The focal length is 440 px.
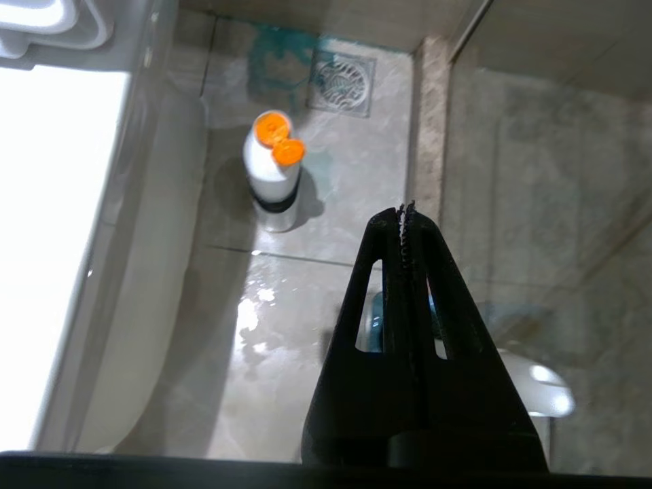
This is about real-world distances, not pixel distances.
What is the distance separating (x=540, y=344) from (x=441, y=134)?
1.125ft

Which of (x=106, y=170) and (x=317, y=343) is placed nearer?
(x=106, y=170)

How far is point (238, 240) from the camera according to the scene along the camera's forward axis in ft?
2.172

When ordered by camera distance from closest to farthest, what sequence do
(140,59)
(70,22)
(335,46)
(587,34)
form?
1. (70,22)
2. (140,59)
3. (587,34)
4. (335,46)

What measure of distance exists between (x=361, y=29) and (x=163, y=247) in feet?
1.430

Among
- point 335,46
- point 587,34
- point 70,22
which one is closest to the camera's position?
point 70,22

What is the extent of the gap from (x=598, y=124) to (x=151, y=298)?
732 mm

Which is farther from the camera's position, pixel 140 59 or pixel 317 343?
pixel 317 343

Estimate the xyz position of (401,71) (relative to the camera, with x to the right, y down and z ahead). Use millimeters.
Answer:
(121, -280, 700)

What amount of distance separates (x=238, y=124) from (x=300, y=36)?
0.180m

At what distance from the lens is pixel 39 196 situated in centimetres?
22.6

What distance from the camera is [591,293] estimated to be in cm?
64.6

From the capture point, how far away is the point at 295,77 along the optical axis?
70.5 cm

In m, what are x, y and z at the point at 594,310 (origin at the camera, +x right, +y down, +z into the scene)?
(0.411, 0.100, 0.642)

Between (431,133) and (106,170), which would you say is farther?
(431,133)

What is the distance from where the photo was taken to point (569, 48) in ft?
1.984

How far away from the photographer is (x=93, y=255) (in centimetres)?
23.1

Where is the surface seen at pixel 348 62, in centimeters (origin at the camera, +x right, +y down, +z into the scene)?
(3.6, -29.7, 71.0)

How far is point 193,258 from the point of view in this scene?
2.143 ft

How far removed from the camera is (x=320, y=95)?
27.61 inches

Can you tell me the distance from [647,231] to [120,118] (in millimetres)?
767

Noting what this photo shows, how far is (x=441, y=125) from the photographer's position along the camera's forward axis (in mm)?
630

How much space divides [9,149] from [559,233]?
2.213 feet
